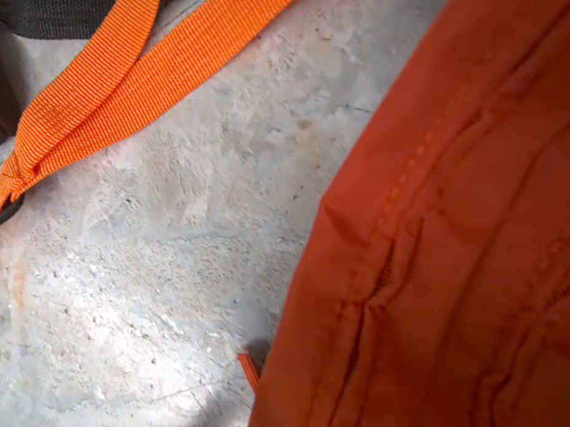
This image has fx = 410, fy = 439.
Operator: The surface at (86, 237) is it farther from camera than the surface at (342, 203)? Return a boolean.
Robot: true
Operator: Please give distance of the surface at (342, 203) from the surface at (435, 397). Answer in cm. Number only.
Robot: 6.4
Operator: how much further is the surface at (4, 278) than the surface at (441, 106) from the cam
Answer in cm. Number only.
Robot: 3.0
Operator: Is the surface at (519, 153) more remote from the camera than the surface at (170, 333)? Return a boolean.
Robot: false
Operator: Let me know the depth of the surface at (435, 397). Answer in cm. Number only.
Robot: 14.5
